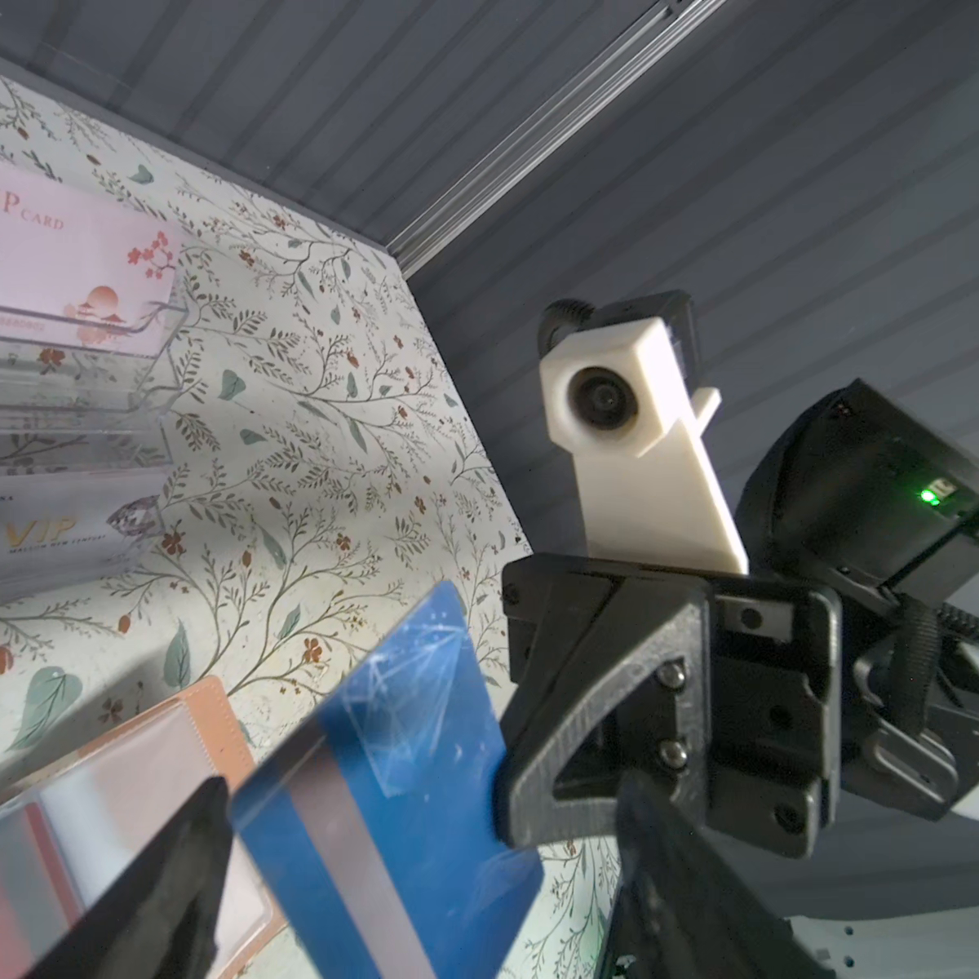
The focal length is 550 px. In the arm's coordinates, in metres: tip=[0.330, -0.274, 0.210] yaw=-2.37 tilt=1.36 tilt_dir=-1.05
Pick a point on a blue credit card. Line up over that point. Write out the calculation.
Blue credit card: at (396, 879)
Spot straight below the gripper: (390, 816)
Offset right in the image ≈ 0.009 m
Offset up in the image ≈ -0.007 m
Image right, in the arm's axes = (cos(yaw), sin(yaw)) = (cos(-2.37), sin(-2.37)) = (-0.717, -0.697)
Image up, in the arm's axes = (-sin(yaw), cos(yaw)) = (0.697, -0.717)
Move = offset right × image right + offset up × image up = 0.009 × (-0.717, -0.697) + (-0.007) × (0.697, -0.717) = (-0.011, -0.001) m
New position = tip + move = (0.330, -0.274) + (-0.011, -0.001) = (0.319, -0.275) m
Length of the move = √((-0.011)² + (-0.001)²) = 0.011 m
Already lined up (within 0.02 m)? 0.011 < 0.02, so yes
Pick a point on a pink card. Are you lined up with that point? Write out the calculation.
Pink card: at (59, 270)
Spot straight below the gripper: (390, 816)
Offset right in the image ≈ -0.096 m
Offset up in the image ≈ 0.178 m
Image right, in the arm's axes = (cos(yaw), sin(yaw)) = (cos(-2.37), sin(-2.37)) = (-0.717, -0.697)
Image up, in the arm's axes = (-sin(yaw), cos(yaw)) = (0.697, -0.717)
Move = offset right × image right + offset up × image up = -0.096 × (-0.717, -0.697) + 0.178 × (0.697, -0.717) = (0.193, -0.061) m
New position = tip + move = (0.330, -0.274) + (0.193, -0.061) = (0.523, -0.335) m
Length of the move = √(0.193² + (-0.061)²) = 0.202 m
Lined up (within 0.02 m)? 0.202 ≥ 0.02, so no
